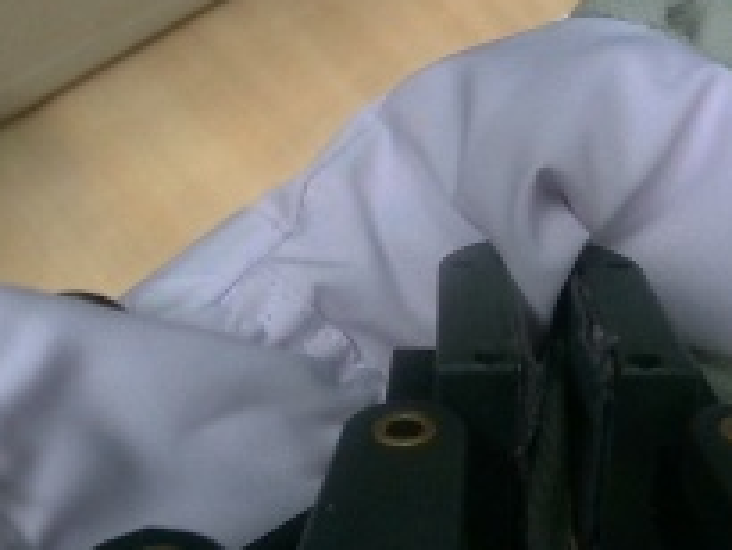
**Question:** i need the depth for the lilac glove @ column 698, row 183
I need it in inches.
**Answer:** 4.0 inches

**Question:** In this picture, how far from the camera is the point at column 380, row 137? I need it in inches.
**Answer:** 5.4 inches

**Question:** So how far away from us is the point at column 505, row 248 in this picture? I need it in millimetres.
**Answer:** 106 millimetres

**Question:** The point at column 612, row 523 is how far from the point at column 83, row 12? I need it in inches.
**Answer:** 8.1 inches

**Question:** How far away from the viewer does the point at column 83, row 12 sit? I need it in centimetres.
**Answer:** 22.6 centimetres

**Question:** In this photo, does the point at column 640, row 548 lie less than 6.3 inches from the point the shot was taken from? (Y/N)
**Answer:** Y

